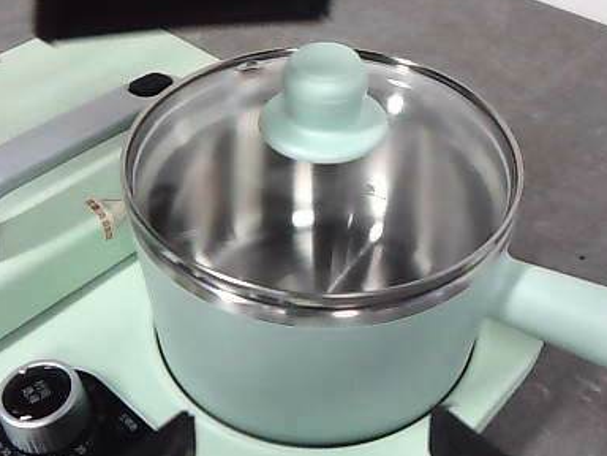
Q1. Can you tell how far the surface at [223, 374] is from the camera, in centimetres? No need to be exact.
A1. Estimated at 27 cm.

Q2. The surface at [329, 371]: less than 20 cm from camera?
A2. No.

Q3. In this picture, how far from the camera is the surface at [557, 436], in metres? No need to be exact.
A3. It's 0.36 m away.

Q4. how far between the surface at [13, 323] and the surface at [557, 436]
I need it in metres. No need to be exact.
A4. 0.27 m

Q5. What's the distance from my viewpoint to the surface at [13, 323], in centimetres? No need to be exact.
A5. That's 32 cm.

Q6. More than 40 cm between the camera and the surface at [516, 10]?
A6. Yes.

